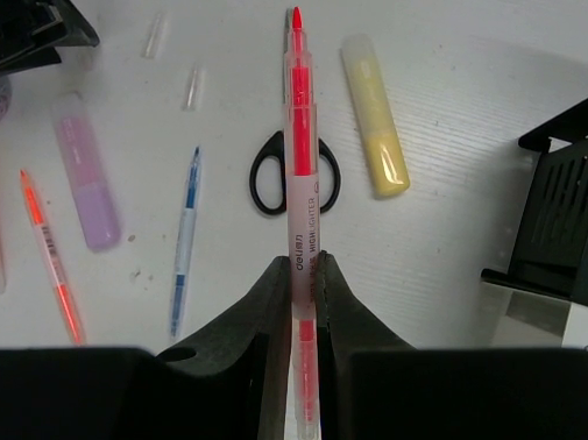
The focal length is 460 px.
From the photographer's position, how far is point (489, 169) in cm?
32.6

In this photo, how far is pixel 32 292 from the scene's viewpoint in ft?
1.156

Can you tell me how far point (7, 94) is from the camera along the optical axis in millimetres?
359

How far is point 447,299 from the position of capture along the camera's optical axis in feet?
1.065

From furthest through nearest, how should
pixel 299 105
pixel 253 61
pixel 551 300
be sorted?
pixel 253 61 → pixel 551 300 → pixel 299 105

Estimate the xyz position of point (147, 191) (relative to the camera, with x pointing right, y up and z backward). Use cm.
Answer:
(-10.8, 2.1, -34.8)

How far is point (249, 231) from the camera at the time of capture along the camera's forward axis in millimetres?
340

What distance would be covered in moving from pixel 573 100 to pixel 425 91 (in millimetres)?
110

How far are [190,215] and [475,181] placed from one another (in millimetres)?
209

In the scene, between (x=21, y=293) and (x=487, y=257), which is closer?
(x=487, y=257)

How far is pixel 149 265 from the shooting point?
1.133 feet

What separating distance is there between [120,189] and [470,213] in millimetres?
259

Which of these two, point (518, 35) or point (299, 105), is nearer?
point (299, 105)

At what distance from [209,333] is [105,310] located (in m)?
0.289

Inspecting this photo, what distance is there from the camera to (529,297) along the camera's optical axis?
26.2cm

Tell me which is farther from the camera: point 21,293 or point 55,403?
point 21,293

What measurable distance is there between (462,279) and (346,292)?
0.242 metres

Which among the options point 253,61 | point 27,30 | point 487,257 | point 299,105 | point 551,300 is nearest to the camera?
point 299,105

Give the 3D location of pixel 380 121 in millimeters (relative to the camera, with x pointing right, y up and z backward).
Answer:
(61, 69, -320)

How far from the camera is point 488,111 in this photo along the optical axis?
328 millimetres

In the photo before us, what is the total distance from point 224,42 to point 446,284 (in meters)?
0.245

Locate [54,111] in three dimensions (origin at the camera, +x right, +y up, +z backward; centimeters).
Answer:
(-18.0, 8.2, -35.2)

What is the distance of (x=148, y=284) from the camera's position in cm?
34.5
